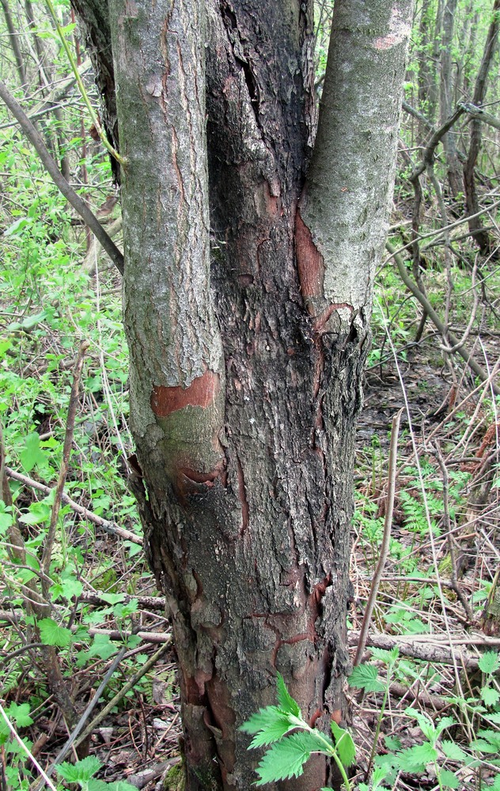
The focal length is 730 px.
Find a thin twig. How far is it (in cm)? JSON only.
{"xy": [65, 464], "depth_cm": 95.9}
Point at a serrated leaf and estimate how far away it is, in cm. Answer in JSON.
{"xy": [285, 758], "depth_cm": 74.9}
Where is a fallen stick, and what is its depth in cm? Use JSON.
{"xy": [77, 508], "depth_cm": 127.3}
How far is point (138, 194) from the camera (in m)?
0.704
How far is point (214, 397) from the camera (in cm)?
77.9
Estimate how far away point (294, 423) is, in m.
0.832
